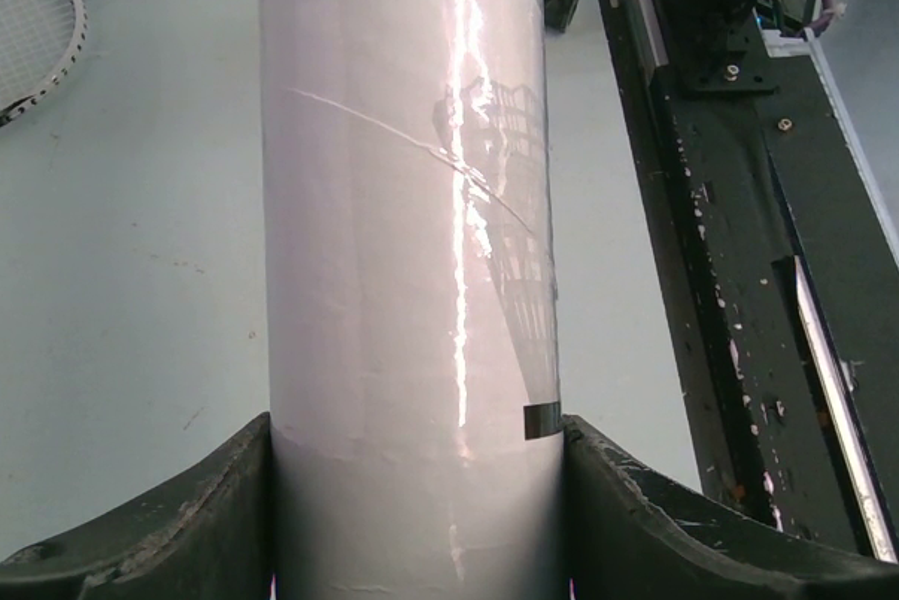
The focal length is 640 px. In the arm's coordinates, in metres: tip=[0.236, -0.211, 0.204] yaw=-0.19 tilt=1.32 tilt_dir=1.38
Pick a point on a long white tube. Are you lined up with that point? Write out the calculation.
Long white tube: pixel (403, 82)
Spot straight below the gripper: (424, 429)
Error right in the picture ≈ -0.004 m
Error up in the picture ≈ 0.041 m
Picture right, in the arm's axes = (cos(yaw), sin(yaw)) = (cos(-0.19), sin(-0.19)) = (0.982, -0.189)
Picture up, in the arm's axes = (-sin(yaw), cos(yaw)) = (0.189, 0.982)
Move = error right × picture right + error up × picture up = -0.004 × (0.982, -0.189) + 0.041 × (0.189, 0.982) = (0.004, 0.041) m
Target = tip + move = (0.236, -0.211) + (0.004, 0.041) = (0.240, -0.170) m
Length of the move = √(0.004² + 0.041²) = 0.041 m
Lined up (within 0.02 m)? 0.041 ≥ 0.02, so no
